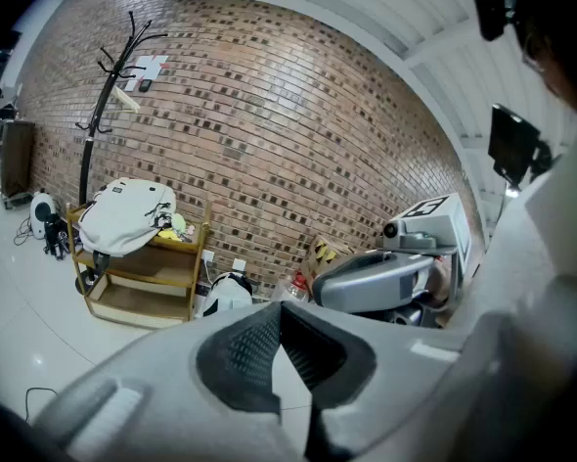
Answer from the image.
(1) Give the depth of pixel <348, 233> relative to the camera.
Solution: I'd estimate 1165 mm.
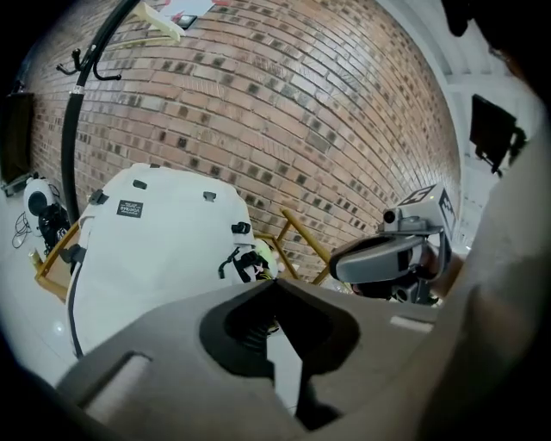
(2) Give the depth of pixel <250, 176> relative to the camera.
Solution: I'd estimate 536 mm.
